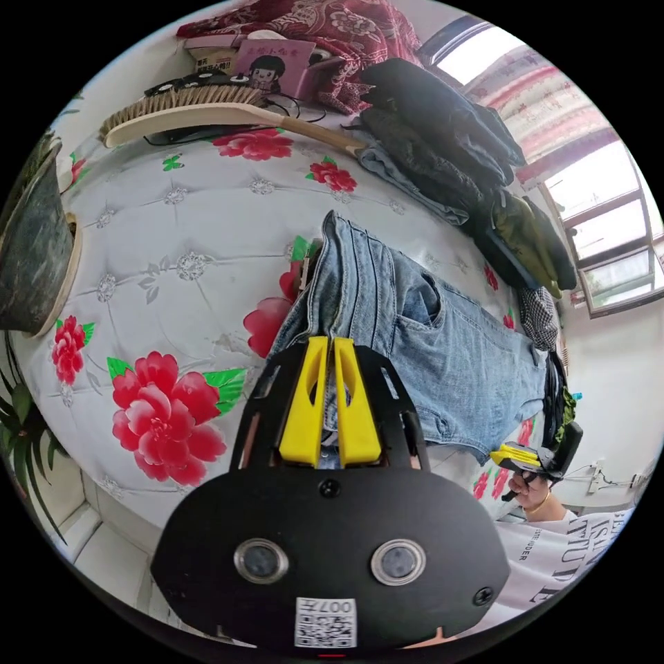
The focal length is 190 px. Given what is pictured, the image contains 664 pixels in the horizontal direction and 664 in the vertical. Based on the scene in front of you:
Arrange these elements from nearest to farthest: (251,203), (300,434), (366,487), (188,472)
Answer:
(366,487), (300,434), (188,472), (251,203)

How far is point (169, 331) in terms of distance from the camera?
0.551ft

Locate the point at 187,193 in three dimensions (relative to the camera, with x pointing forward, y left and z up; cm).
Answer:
(18.6, 21.4, 20.9)

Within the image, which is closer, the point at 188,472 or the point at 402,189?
the point at 188,472

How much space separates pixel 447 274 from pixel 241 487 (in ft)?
1.50

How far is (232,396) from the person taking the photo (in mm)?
186

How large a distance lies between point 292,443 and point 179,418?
0.606 ft

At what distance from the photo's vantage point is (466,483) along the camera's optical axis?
0.31m

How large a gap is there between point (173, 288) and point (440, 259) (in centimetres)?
47.0

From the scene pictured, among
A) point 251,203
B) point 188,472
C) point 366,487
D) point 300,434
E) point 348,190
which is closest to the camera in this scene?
point 366,487

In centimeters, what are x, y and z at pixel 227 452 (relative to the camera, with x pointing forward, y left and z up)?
(17.1, 11.6, -12.5)

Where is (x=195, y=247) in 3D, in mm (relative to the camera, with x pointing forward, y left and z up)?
(188, 170, 109)

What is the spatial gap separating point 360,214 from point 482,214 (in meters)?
0.42

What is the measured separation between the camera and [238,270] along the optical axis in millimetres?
206

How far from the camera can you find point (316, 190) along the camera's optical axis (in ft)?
0.88

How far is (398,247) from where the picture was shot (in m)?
0.31

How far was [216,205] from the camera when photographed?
202 millimetres

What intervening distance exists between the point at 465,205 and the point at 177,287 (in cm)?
62.8

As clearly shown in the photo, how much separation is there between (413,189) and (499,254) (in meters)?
0.36

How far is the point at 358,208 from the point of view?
29.5 centimetres

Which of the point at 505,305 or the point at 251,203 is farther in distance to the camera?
the point at 505,305

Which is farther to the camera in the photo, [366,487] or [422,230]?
[422,230]

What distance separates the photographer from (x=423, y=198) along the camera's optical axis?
36.7 centimetres
